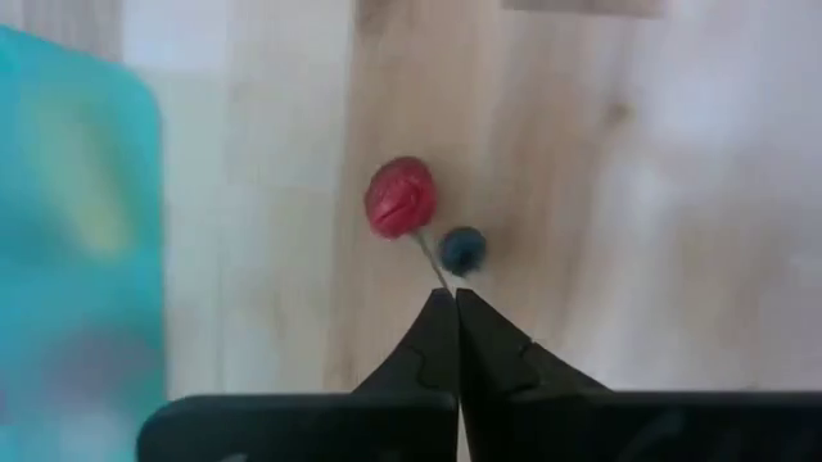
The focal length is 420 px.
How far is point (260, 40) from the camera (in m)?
0.134
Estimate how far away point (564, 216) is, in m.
0.120
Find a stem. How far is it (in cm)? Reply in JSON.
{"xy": [427, 250], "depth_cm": 13.3}
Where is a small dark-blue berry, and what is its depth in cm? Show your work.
Pixel: (464, 248)
Opposite edges: (451, 272), (473, 227)
Span in the image = √((473 - 451)² + (272 - 227)²) = 50 px
Real span ≈ 1.6 cm
Distance from the camera = focal length · real span / span in the image = 420 · 1.6 / 50 = 13.4 cm
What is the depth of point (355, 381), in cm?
14.9
